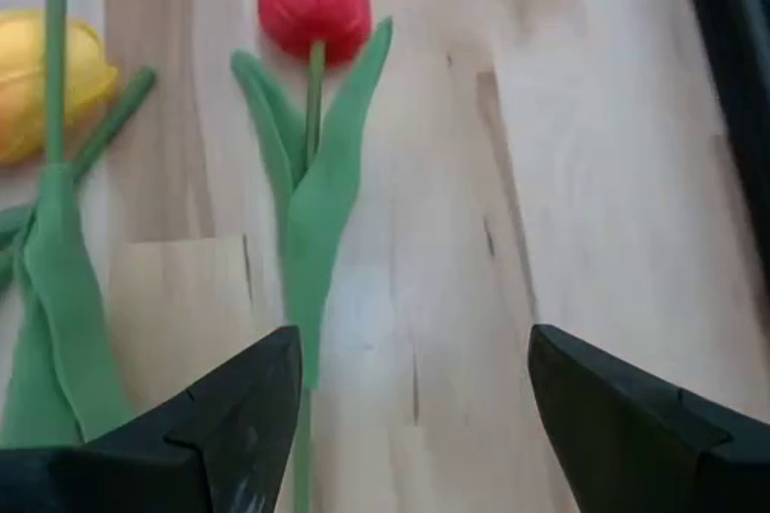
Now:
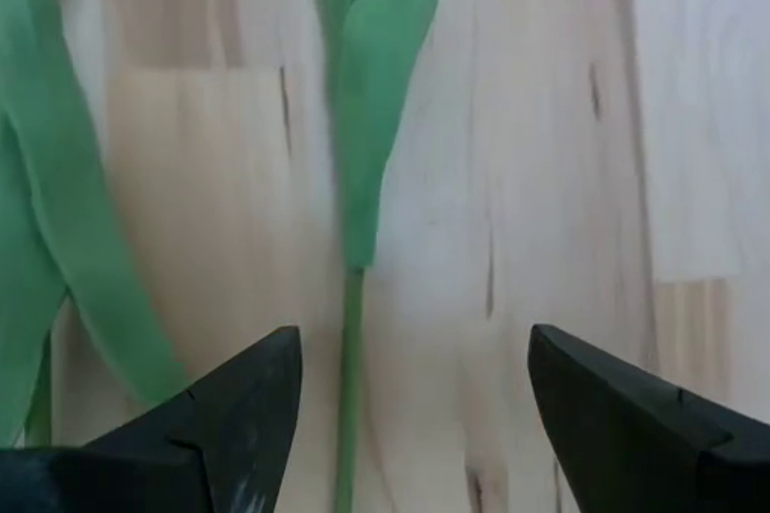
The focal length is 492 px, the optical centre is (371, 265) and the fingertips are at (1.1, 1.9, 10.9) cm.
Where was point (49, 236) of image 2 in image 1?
[64, 383]
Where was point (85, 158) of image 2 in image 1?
[94, 319]
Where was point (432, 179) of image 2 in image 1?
[364, 313]
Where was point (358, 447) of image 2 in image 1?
out of view
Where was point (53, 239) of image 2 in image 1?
[68, 385]
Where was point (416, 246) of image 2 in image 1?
[354, 367]
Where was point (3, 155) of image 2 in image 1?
[34, 326]
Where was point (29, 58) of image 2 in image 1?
[57, 253]
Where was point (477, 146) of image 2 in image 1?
[399, 285]
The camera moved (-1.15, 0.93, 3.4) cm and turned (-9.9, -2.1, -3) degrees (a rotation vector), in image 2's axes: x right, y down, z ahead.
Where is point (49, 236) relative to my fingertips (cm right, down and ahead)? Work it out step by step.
In image 1: (64, 383)
Lens distortion: small
Corrected for the turn = (64, 383) rotated by (9.9, 2.1, 3) degrees = (92, 279)
Parallax in x = 92 - 49 = 43 px
Pixels from centre = 92 - 371 = -279 px
Depth = (focal length × move right - pixels from centre × move ahead) / parallax = (492 × (-1.15) - (-279) × 3.4) / 43 = (-565.8 - (-948.6)) / 43 = 382.8 / 43 = 8.9 cm
Right of the camera = (x - centre x) × depth / focal length = (49 - 371) × 8.9 / 492 = -5.8 cm
Down from the camera = (y - centre y) × depth / focal length = (236 - 265) × 8.9 / 492 = -0.5 cm
From the fingertips = (right, down, depth) - fingertips = (-5.8, -0.5, 8.9) - (1.1, 1.9, 10.9) = (-6.9, -2.4, -2.0) cm
Between the fingers? no
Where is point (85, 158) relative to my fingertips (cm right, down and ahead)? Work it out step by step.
In image 1: (94, 319)
Lens distortion: small
Corrected for the turn = (94, 319) rotated by (9.9, 2.1, 3) degrees = (117, 220)
Parallax in y = 220 - 158 = 62 px
Pixels from centre = 220 - 265 = -45 px
Depth = (focal length × move down - pixels from centre × move ahead) / parallax = (492 × 0.93 - (-45) × 3.4) / 62 = (457.56 - (-153)) / 62 = 610.56 / 62 = 9.8 cm
Right of the camera = (x - centre x) × depth / focal length = (85 - 371) × 9.8 / 492 = -5.7 cm
Down from the camera = (y - centre y) × depth / focal length = (158 - 265) × 9.8 / 492 = -2.1 cm
From the fingertips = (right, down, depth) - fingertips = (-5.7, -2.1, 9.8) - (1.1, 1.9, 10.9) = (-6.8, -4.0, -1.1) cm
Between the fingers? no
